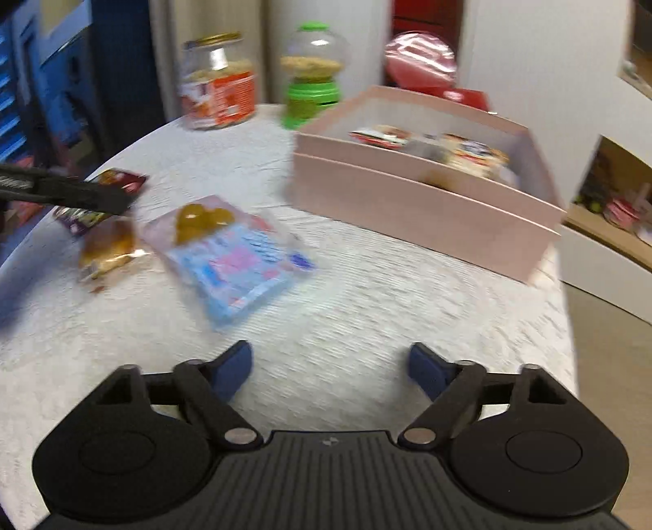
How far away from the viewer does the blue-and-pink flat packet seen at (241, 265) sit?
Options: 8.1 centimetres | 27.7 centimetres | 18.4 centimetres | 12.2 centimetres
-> 18.4 centimetres
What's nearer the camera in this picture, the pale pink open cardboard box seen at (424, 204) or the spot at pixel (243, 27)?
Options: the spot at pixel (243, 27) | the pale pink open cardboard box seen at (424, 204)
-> the pale pink open cardboard box seen at (424, 204)
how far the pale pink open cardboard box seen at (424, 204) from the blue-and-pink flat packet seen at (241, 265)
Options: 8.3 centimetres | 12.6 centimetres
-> 12.6 centimetres
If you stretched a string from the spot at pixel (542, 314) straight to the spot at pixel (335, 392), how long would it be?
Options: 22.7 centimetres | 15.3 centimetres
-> 15.3 centimetres
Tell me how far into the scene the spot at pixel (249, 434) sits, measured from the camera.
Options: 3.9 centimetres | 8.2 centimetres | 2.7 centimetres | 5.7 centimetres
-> 5.7 centimetres
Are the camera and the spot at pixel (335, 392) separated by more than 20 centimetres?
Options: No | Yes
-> No
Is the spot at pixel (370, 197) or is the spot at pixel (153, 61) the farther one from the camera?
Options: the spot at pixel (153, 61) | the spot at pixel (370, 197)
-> the spot at pixel (153, 61)
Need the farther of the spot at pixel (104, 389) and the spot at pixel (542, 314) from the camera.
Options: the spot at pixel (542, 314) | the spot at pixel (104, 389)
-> the spot at pixel (542, 314)
